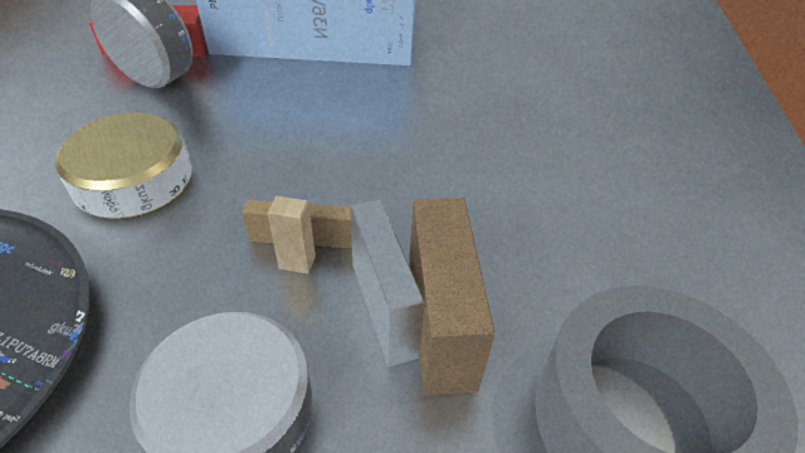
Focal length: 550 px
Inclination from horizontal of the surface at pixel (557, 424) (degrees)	90
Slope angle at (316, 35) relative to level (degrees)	90
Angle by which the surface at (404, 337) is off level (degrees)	90
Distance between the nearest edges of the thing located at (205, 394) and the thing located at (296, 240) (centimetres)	5.5
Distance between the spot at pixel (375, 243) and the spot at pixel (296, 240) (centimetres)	6.0
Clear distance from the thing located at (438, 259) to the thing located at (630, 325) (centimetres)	3.1
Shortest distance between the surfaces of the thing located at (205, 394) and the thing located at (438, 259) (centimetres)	6.0
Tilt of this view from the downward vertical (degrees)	43
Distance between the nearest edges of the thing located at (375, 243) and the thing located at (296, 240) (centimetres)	2.6
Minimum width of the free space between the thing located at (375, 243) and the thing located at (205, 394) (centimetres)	4.4
